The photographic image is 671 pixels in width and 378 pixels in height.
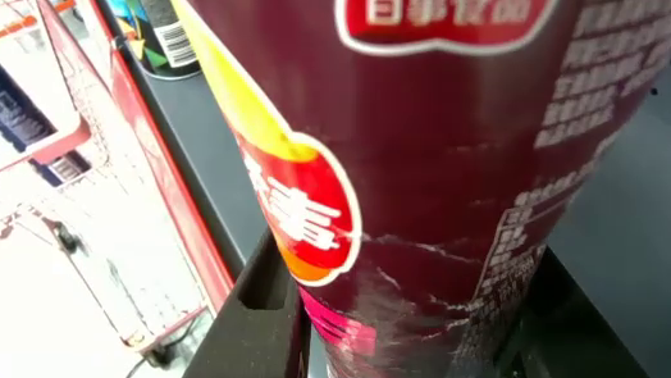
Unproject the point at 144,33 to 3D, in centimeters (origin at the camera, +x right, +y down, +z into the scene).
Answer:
(-13.0, -10.6, 30.3)

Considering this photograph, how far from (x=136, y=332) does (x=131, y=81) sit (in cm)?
108.3

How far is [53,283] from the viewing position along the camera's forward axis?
1.355 metres

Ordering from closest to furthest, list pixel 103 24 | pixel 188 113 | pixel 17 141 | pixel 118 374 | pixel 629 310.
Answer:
pixel 629 310, pixel 188 113, pixel 103 24, pixel 17 141, pixel 118 374

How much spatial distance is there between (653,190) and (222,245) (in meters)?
0.262

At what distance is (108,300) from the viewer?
4.205 feet

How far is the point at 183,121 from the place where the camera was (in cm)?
29.9

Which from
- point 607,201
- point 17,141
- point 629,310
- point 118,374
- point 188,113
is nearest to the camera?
point 629,310

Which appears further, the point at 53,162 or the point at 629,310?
the point at 53,162

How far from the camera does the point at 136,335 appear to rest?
121.0 cm

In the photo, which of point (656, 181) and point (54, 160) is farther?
point (54, 160)

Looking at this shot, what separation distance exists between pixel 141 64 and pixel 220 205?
0.480 ft

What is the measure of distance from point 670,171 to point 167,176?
322 mm

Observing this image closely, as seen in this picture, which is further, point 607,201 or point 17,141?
point 17,141

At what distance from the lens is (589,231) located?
0.238 metres

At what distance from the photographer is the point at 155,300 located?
1252 mm

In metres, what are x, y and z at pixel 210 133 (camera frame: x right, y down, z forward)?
(-0.083, -0.037, 0.292)

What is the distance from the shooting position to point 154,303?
49.16 inches

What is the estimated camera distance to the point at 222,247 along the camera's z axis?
250mm

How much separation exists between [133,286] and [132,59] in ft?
3.595

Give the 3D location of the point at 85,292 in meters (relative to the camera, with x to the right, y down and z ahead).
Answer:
(-0.744, 0.311, 1.311)

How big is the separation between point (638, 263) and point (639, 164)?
0.244ft

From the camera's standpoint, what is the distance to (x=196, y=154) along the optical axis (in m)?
0.281
